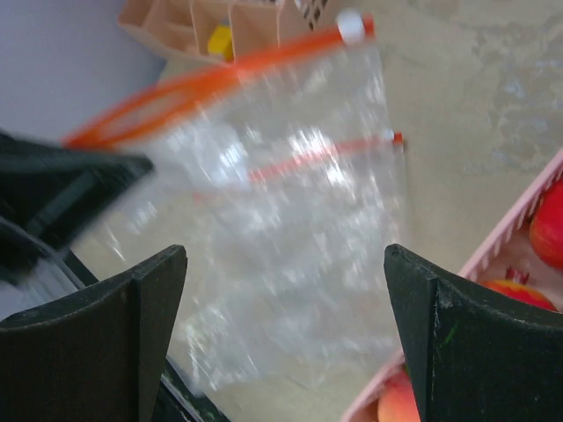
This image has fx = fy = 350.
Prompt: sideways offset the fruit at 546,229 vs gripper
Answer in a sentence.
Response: In the left-right direction, the fruit at 546,229 is displaced from the claw by 186 mm right.

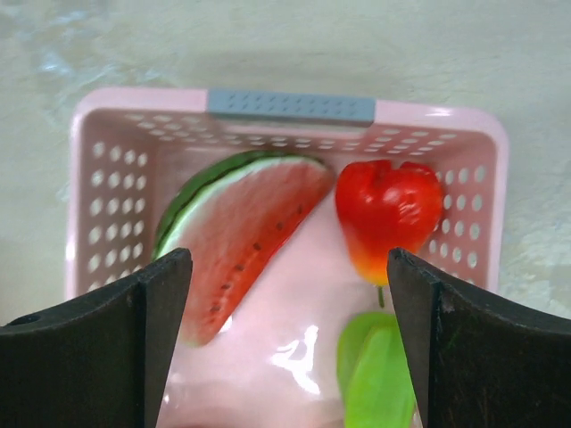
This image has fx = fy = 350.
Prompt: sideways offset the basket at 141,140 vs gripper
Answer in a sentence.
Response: In the left-right direction, the basket at 141,140 is displaced from the claw by 88 mm left.

